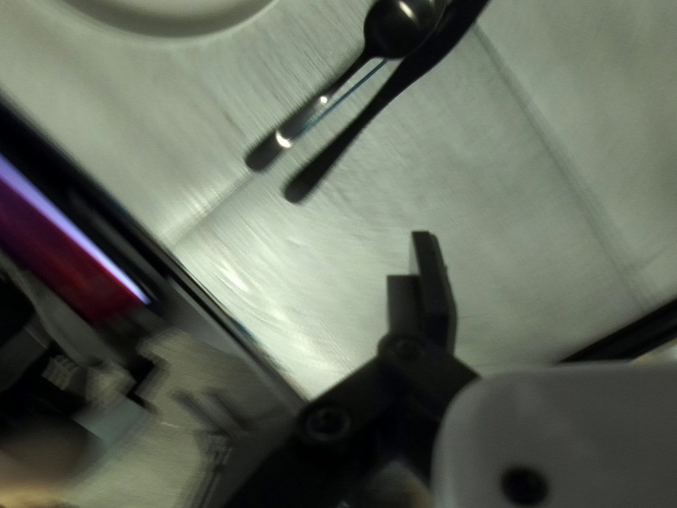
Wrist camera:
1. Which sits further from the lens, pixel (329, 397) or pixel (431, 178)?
pixel (431, 178)
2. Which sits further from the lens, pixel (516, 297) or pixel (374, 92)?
pixel (516, 297)
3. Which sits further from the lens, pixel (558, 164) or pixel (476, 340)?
pixel (476, 340)
